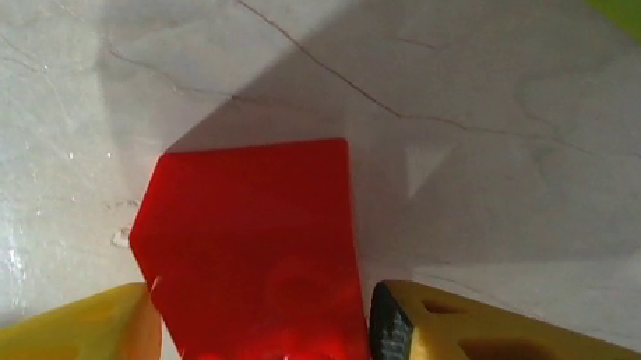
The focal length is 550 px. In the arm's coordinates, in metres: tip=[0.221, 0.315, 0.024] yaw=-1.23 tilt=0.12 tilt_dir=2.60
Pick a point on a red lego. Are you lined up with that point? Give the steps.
Red lego: pixel (243, 232)
Where the gripper would land: (266, 312)
Gap right in the image ≈ -0.002 m
Gap up in the image ≈ 0.026 m
Image right, in the arm's axes = (cos(yaw), sin(yaw)) = (cos(-1.23), sin(-1.23)) = (0.334, -0.942)
Image up, in the arm's axes = (-sin(yaw), cos(yaw)) = (0.942, 0.334)
Move = gap right × image right + gap up × image up = -0.002 × (0.334, -0.942) + 0.026 × (0.942, 0.334) = (0.024, 0.011) m
New position = tip + move = (0.221, 0.315) + (0.024, 0.011) = (0.245, 0.326) m
Length of the move = √(0.024² + 0.011²) = 0.026 m
Lined up (within 0.02 m)? 0.026 ≥ 0.02, so no
